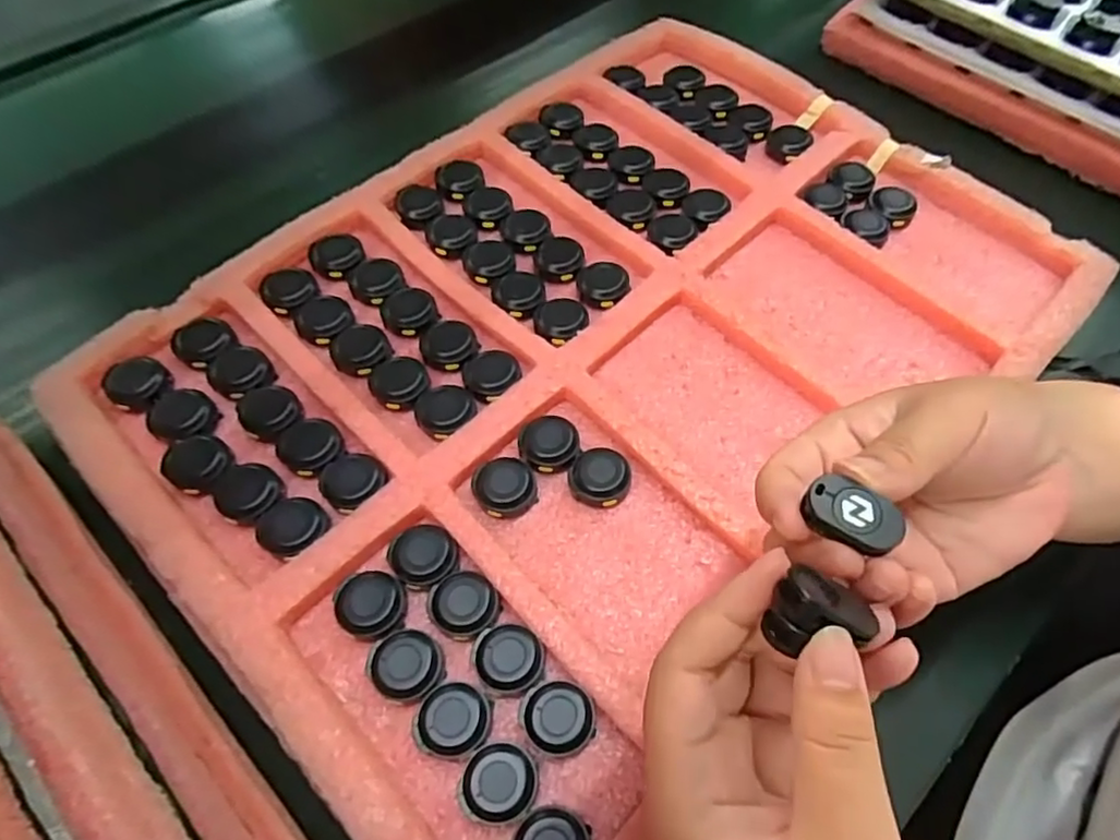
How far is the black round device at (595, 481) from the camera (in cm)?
33.1
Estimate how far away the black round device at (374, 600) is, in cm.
29.5
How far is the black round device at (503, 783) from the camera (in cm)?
26.3
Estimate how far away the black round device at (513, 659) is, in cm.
28.7
